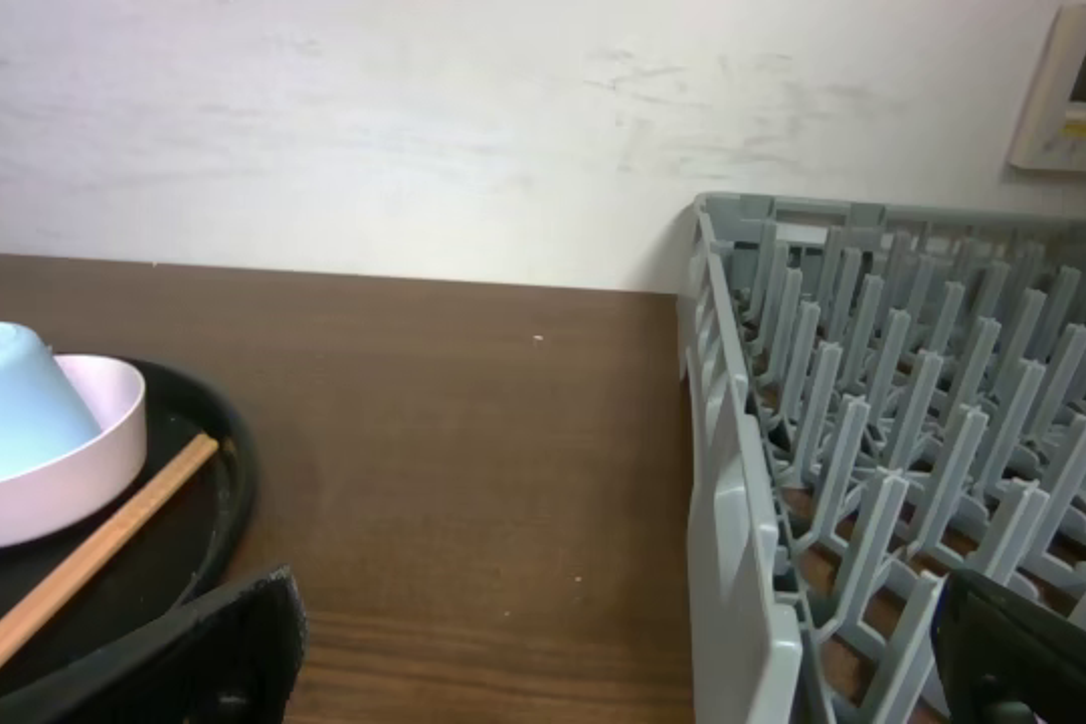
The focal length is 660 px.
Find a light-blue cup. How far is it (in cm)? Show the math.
Position in the image: (33, 419)
Endpoints: (36, 336), (36, 467)
Span in pixels = 467 - 336 = 131 px
Real span: about 6.2 cm
Depth = focal length * real span / span in pixels = 660 * 6.2 / 131 = 31.2 cm
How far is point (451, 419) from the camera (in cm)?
43.0
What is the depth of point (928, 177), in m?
0.571
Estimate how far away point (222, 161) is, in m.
0.574
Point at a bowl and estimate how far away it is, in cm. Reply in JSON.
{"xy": [27, 503], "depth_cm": 29.4}
